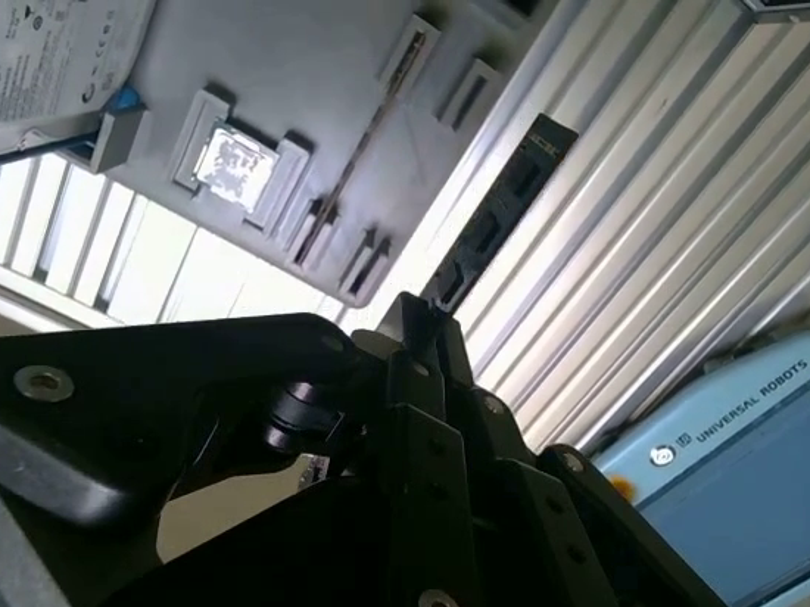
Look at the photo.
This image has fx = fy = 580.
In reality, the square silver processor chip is 3.8 cm wide.
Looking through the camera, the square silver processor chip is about 31.5 cm away.
